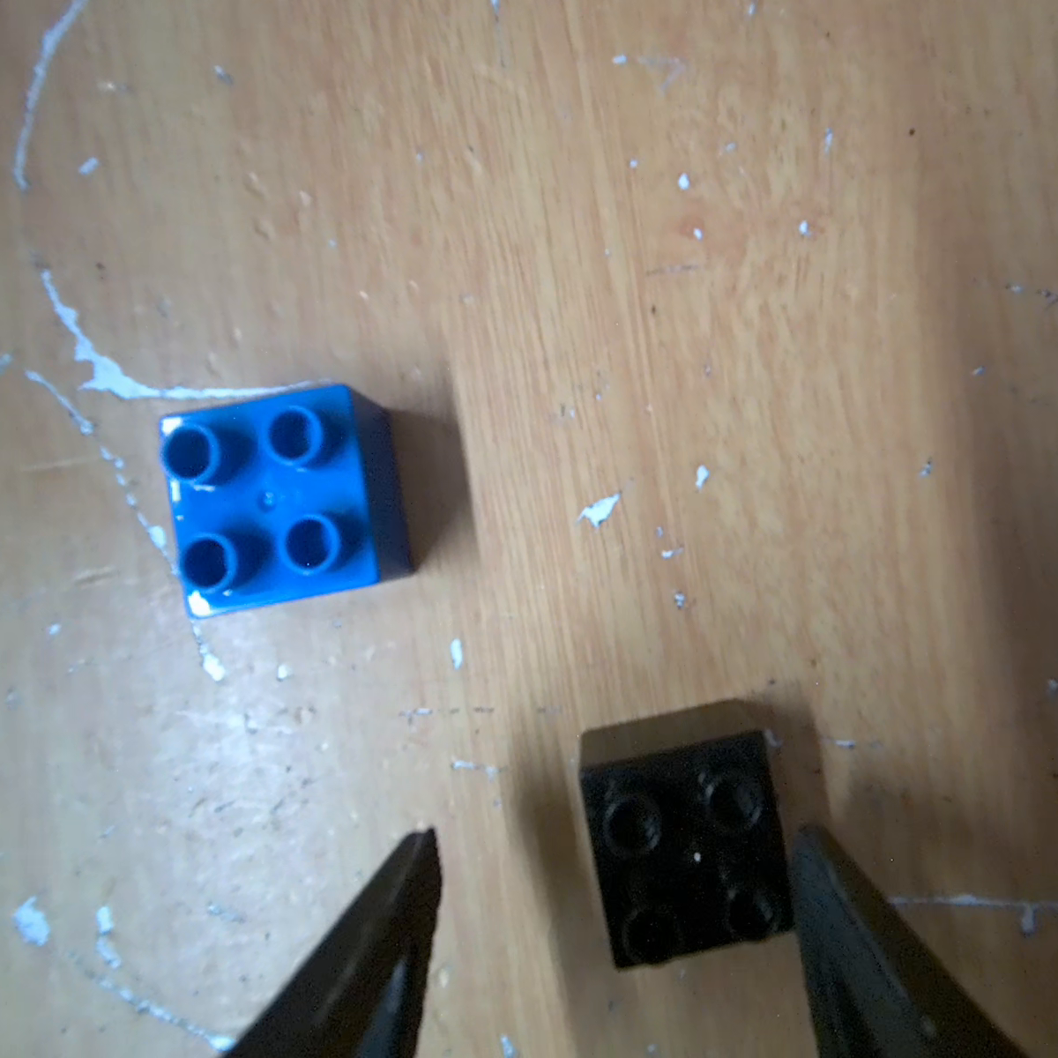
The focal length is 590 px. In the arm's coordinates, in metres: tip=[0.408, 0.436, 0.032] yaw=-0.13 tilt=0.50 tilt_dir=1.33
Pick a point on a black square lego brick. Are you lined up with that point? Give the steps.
Black square lego brick: pixel (688, 853)
Spot straight below the gripper: (603, 860)
Offset right in the image ≈ 0.013 m
Offset up in the image ≈ 0.001 m
Image right, in the arm's axes = (cos(yaw), sin(yaw)) = (cos(-0.13), sin(-0.13)) = (0.992, -0.130)
Image up, in the arm's axes = (-sin(yaw), cos(yaw)) = (0.130, 0.992)
Move = offset right * image right + offset up * image up = 0.013 * (0.992, -0.130) + 0.001 * (0.130, 0.992) = (0.013, -0.001) m
Goal = tip + move = (0.408, 0.436) + (0.013, -0.001) = (0.421, 0.435) m
Length of the move = sqrt(0.013^2 + (-0.001)^2) = 0.013 m
Lined up (within 0.02 m)? 0.013 < 0.02, so yes
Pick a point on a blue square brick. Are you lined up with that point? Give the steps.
Blue square brick: pixel (282, 500)
Spot straight below the gripper: (603, 860)
Offset right in the image ≈ -0.052 m
Offset up in the image ≈ 0.054 m
Image right, in the arm's axes = (cos(yaw), sin(yaw)) = (cos(-0.13), sin(-0.13)) = (0.992, -0.130)
Image up, in the arm's axes = (-sin(yaw), cos(yaw)) = (0.130, 0.992)
Move = offset right * image right + offset up * image up = -0.052 * (0.992, -0.130) + 0.054 * (0.130, 0.992) = (-0.045, 0.060) m
Goal = tip + move = (0.408, 0.436) + (-0.045, 0.060) = (0.363, 0.496) m
Length of the move = sqrt((-0.045)^2 + 0.060^2) = 0.075 m
Lined up (within 0.02 m)? 0.075 >= 0.02, so no
